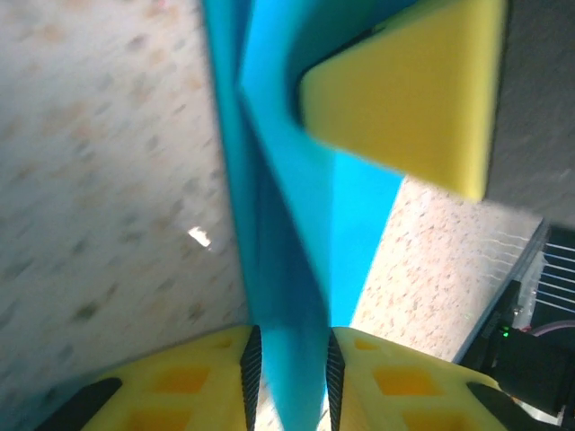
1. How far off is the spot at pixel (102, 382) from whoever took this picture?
Roughly 63 millimeters
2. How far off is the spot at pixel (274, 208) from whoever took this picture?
Roughly 86 millimeters
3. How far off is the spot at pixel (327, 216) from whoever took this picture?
Roughly 98 millimeters
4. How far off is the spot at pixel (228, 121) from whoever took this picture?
Roughly 75 millimeters
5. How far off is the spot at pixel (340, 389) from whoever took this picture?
Roughly 82 millimeters
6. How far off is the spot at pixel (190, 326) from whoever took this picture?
Roughly 81 millimeters
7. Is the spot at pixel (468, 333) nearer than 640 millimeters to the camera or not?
Yes
